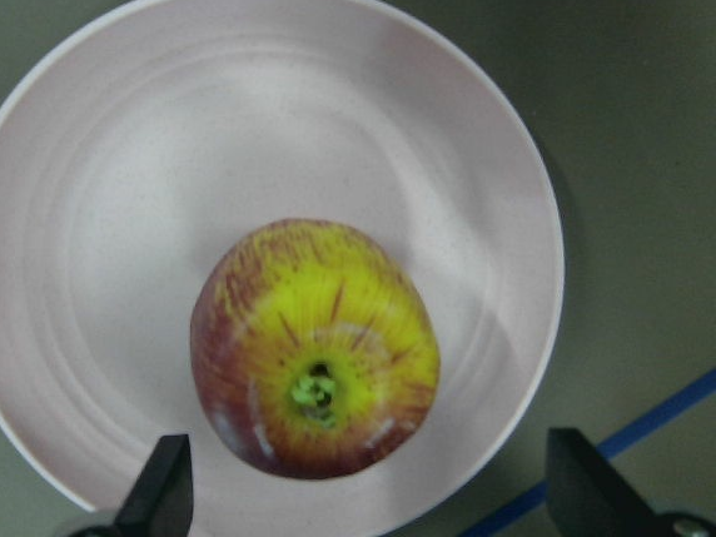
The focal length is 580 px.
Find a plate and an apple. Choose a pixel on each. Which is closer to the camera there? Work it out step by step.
Plate: at (219, 108), depth ≈ 19.7 cm
Apple: at (317, 361), depth ≈ 15.2 cm
Compare the depths: 15.2 < 19.7
Closer: apple
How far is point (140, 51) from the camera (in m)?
0.182
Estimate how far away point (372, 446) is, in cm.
15.8
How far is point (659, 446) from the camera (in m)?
0.249
